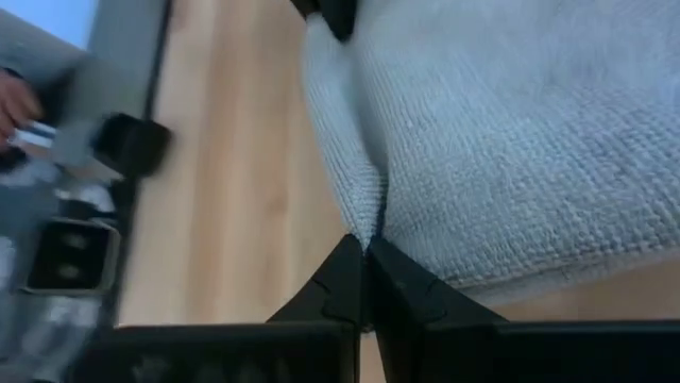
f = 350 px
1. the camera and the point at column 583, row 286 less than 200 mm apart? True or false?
True
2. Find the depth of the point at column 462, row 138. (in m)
0.112 m
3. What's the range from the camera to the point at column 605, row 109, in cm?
9.6 cm
